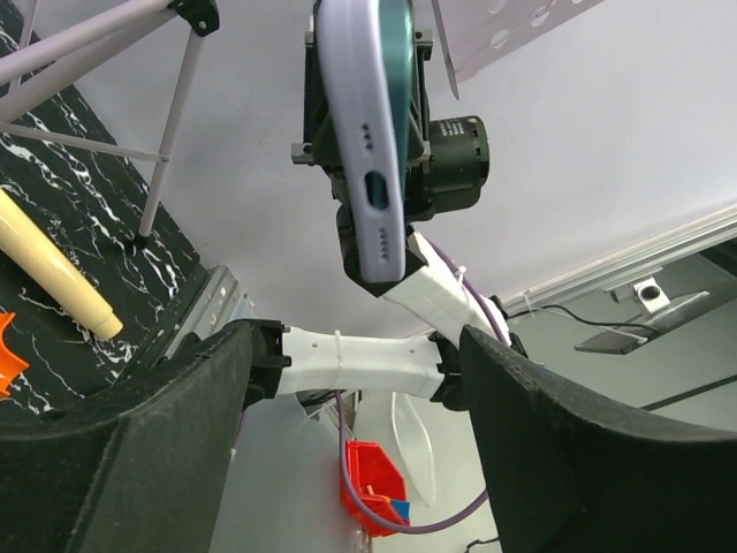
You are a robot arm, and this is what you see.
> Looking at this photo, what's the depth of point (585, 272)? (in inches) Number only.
30.3
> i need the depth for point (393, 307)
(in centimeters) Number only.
82.6
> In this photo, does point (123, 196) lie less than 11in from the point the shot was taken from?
no
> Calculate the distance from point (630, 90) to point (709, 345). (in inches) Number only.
113.8
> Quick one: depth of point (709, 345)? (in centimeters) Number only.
279.3
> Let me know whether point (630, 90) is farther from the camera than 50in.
no
